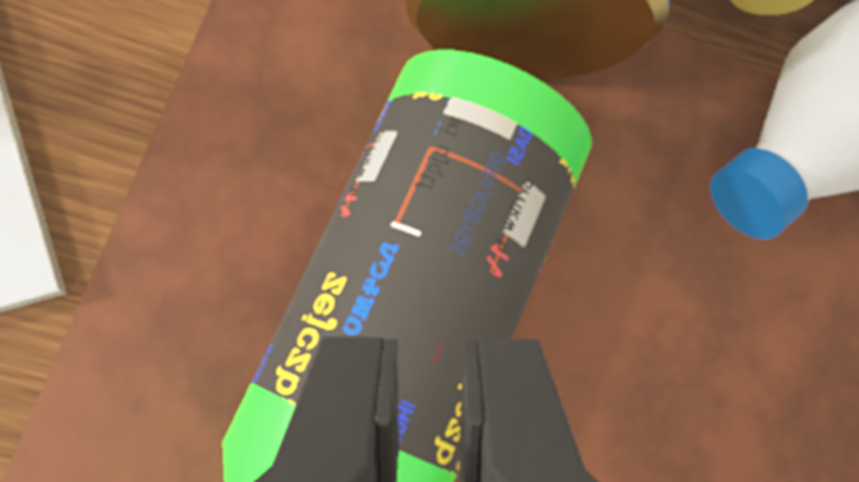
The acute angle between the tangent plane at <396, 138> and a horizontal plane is 51 deg.
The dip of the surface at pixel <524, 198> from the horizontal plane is 25 deg.
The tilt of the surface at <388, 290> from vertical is 72 deg.
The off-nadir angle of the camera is 16 deg.
